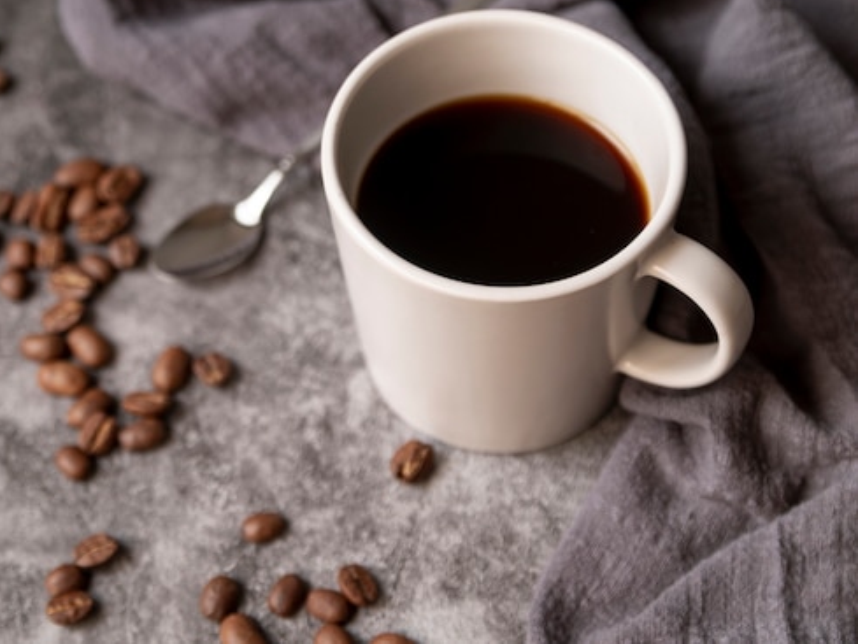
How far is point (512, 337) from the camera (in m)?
0.455
